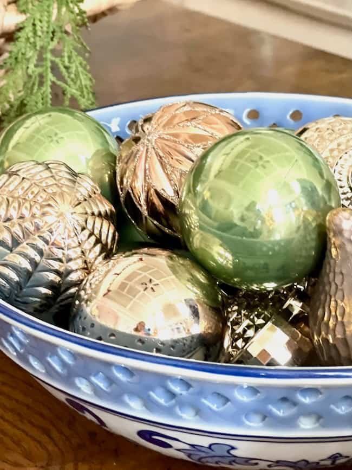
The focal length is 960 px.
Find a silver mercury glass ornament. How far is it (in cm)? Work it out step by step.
Position in the image: (152, 305)
Opposite edges: (78, 292), (224, 318)
Size in pixels = sqrt((224 - 78)^2 + (318 - 292)^2) = 148 px
Real size ≈ 7.3 cm
Depth = focal length * real size / size in pixels = 960 * 7.3 / 148 = 47.4 cm
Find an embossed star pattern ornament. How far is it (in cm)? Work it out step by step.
Position in the image: (166, 161)
Opposite edges: (132, 221), (200, 103)
Size in pixels = sqrt((200 - 132)^2 + (221 - 103)^2) = 136 px
Real size ≈ 7.7 cm
Depth = focal length * real size / size in pixels = 960 * 7.7 / 136 = 54.4 cm
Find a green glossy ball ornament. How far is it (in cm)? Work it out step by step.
Position in the image: (258, 208)
Opposite edges: (228, 283), (288, 133)
Size in pixels = sqrt((288 - 228)^2 + (283 - 133)^2) = 162 px
Real size ≈ 8.0 cm
Depth = focal length * real size / size in pixels = 960 * 8.0 / 162 = 47.4 cm
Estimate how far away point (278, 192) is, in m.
0.468
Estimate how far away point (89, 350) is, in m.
0.431
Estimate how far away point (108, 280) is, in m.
0.479
